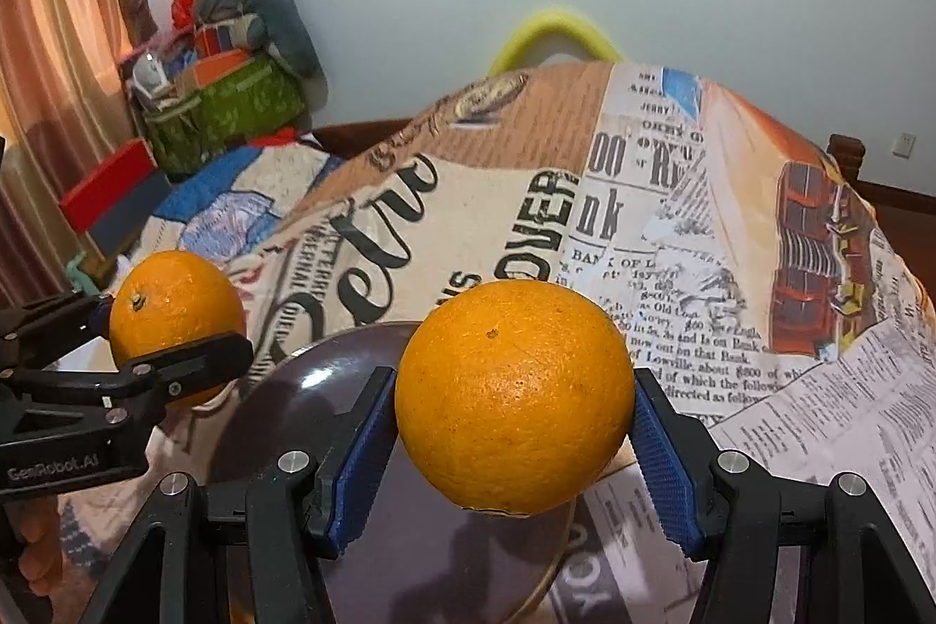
Operator: I'm trying to figure out if the small orange fruit at pixel (515, 377) or the big orange at pixel (173, 298) is closer to the camera. Which?
a) the big orange b) the small orange fruit
Robot: b) the small orange fruit
Operator: Please work out how wide the small orange fruit at pixel (515, 377) is.
a) 28 mm b) 56 mm
Robot: b) 56 mm
Operator: Between the newspaper-print cloth at pixel (745, 273) and the dark purple plate at pixel (434, 576), what's closest to the camera?
a) the newspaper-print cloth b) the dark purple plate
Robot: b) the dark purple plate
